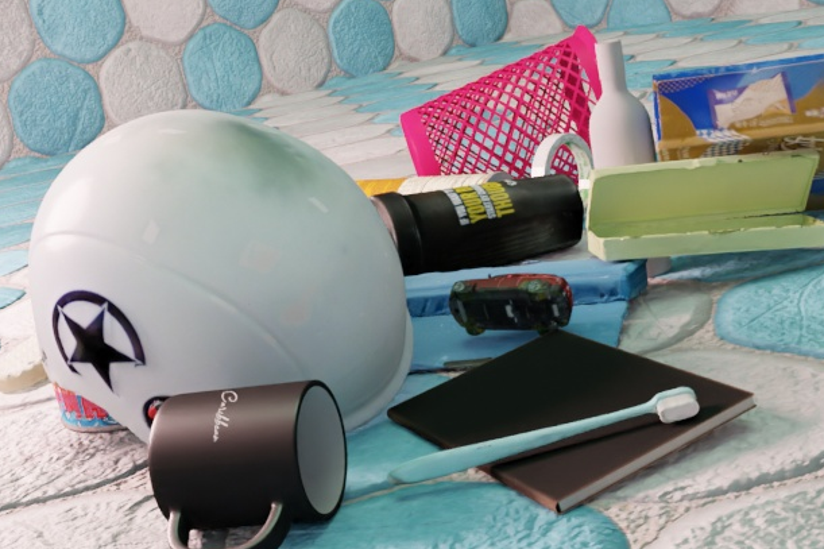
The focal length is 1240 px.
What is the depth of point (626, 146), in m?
1.007
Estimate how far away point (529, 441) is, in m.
0.689
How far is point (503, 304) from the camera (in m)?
0.877
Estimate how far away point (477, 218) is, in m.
1.087
